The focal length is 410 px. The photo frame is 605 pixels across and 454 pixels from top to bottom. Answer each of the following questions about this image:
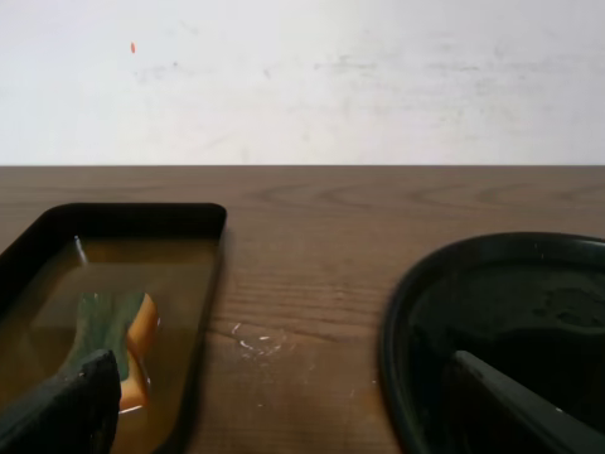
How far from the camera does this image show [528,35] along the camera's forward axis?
1.757 ft

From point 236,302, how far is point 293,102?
1.041 feet

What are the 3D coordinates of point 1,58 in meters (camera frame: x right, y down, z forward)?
(-0.394, -0.221, 0.512)

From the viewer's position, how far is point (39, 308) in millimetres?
334

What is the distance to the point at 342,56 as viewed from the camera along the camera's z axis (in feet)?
1.747

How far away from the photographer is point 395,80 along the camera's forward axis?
0.553 m

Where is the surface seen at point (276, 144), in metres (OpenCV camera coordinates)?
(-0.038, -0.120, 0.593)

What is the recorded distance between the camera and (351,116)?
0.576m

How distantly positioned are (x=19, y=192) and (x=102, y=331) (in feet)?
1.183

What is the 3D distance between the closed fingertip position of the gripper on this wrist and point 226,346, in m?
0.227

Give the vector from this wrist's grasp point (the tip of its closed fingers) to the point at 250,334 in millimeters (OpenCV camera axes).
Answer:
(-36, 51, 225)

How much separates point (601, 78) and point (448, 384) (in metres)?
0.650

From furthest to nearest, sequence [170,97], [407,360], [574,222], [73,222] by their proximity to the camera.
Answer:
[170,97] → [574,222] → [73,222] → [407,360]

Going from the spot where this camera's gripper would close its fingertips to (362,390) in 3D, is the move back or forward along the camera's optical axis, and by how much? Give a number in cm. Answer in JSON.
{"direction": "forward", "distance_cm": 18.5}

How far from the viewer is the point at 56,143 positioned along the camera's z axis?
57.7 cm

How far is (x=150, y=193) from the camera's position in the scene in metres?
0.526

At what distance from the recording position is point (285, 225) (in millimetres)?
464

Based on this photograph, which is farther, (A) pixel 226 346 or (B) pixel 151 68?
(B) pixel 151 68

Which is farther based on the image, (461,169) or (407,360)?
(461,169)

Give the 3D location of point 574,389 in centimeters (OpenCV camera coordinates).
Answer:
(18.5, 11.1, 28.6)

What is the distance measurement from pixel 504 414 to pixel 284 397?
22.2 cm

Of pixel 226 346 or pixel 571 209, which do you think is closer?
pixel 226 346

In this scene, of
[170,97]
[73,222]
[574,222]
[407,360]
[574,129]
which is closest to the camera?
[407,360]

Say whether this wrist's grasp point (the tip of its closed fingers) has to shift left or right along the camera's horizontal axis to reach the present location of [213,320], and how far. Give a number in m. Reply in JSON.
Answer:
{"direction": "left", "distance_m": 0.067}

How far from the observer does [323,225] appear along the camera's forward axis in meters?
0.466

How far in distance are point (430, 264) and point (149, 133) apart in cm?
42.5

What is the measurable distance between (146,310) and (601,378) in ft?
1.081
